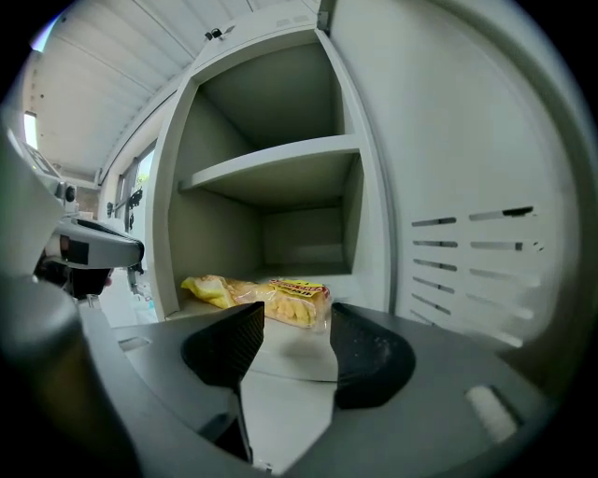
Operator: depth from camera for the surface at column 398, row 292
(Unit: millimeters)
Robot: 83 millimeters from the camera.
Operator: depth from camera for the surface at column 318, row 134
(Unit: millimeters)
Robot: 425 millimeters from the camera.
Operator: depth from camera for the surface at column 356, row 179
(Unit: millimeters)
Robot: 198 millimeters from the camera.
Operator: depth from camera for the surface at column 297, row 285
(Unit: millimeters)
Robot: 175 millimeters from the camera.
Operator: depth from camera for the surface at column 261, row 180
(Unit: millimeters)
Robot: 244 millimeters from the camera.
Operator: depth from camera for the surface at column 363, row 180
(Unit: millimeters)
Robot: 161 millimeters from the camera.
